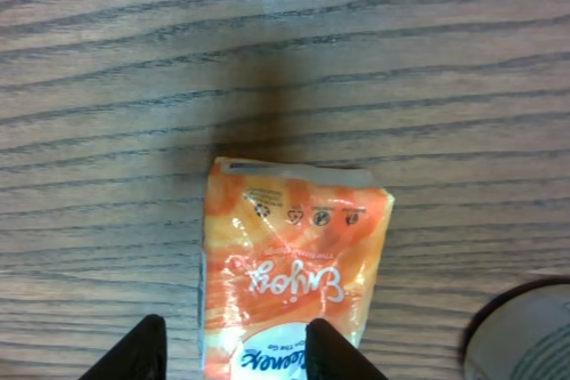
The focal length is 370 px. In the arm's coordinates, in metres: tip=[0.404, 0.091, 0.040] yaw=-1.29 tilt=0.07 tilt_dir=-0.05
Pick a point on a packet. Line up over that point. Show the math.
Packet: at (296, 217)
Spot straight below the gripper: (238, 297)
Offset right in the image ≈ 0.017 m
Offset up in the image ≈ 0.025 m
Image right, in the arm's axes = (cos(yaw), sin(yaw)) = (cos(-1.29), sin(-1.29)) = (0.277, -0.961)
Image up, in the arm's axes = (-sin(yaw), cos(yaw)) = (0.961, 0.277)
Move = offset right × image right + offset up × image up = 0.017 × (0.277, -0.961) + 0.025 × (0.961, 0.277) = (0.029, -0.009) m
Goal = tip + move = (0.404, 0.091) + (0.029, -0.009) = (0.433, 0.082) m
Length of the move = √(0.029² + (-0.009)²) = 0.030 m
Already lined up (within 0.02 m)? 0.030 ≥ 0.02, so no
